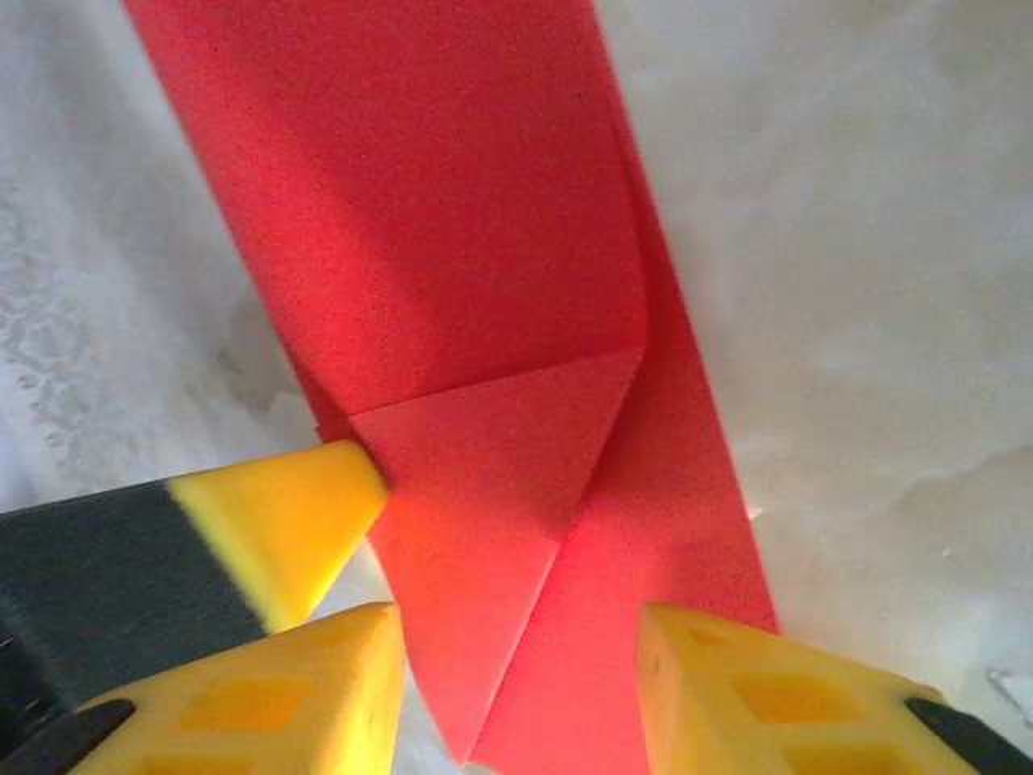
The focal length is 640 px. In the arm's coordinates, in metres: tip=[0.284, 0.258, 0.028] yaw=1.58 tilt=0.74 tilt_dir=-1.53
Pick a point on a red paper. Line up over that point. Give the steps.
Red paper: pixel (422, 165)
Where the gripper would land: (591, 571)
Error right in the picture ≈ -0.034 m
Error up in the picture ≈ 0.060 m
Picture right, in the arm's axes = (cos(yaw), sin(yaw)) = (cos(1.58), sin(1.58)) = (-0.009, 1.000)
Picture up, in the arm's axes = (-sin(yaw), cos(yaw)) = (-1.000, -0.009)
Move = error right × picture right + error up × picture up = -0.034 × (-0.009, 1.000) + 0.060 × (-1.000, -0.009) = (-0.060, -0.035) m
Goal = tip + move = (0.284, 0.258) + (-0.060, -0.035) = (0.224, 0.223) m
Distance to move = √((-0.060)² + (-0.035)²) = 0.069 m
Lined up before the move (within 0.02 m)? 0.069 ≥ 0.02, so no
